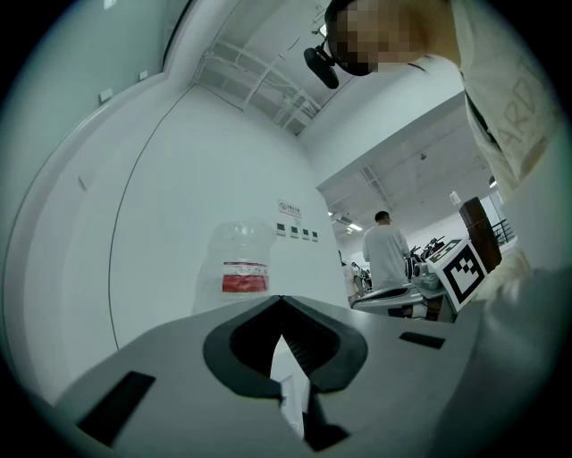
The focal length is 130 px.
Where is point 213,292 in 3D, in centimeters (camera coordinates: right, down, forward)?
(-25.5, 22.8, 41.4)

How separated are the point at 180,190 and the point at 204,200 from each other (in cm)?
14.2

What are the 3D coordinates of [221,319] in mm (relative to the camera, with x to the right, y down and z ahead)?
(-37, 53, 64)

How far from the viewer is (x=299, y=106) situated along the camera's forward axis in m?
1.642

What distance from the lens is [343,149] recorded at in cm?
146.6

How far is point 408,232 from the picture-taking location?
13.848 feet

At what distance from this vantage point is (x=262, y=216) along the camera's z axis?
94.8cm

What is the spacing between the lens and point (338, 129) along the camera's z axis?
5.105ft

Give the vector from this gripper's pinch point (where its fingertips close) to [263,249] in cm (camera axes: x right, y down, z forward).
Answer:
(-10.1, 3.3, 44.1)

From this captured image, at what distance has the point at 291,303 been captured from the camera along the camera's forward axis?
89 millimetres

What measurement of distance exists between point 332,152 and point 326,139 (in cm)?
29.9

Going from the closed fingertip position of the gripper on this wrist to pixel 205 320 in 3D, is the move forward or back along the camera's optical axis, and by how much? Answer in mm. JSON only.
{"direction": "back", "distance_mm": 49}

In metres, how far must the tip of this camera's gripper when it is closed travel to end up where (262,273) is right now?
0.422

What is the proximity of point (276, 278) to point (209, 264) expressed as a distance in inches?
18.51

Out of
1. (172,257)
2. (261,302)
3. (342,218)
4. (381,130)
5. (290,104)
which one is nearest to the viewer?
(261,302)

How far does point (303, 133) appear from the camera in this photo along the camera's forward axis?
213.0 cm

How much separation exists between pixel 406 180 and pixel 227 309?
204.69 inches

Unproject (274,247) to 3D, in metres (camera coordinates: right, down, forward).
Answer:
(-0.074, 0.131, 0.919)

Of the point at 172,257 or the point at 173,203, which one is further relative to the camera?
the point at 173,203

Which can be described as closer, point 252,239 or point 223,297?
point 223,297

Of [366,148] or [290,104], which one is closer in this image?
[366,148]

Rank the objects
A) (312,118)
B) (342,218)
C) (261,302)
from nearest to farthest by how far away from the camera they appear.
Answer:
(261,302), (312,118), (342,218)

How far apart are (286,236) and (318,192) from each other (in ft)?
3.334

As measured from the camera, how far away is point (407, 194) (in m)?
3.751

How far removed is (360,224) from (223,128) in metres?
6.039

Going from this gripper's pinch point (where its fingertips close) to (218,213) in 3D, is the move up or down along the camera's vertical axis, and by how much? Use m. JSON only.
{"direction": "up", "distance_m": 0.141}

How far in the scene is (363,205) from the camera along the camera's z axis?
4.445 m
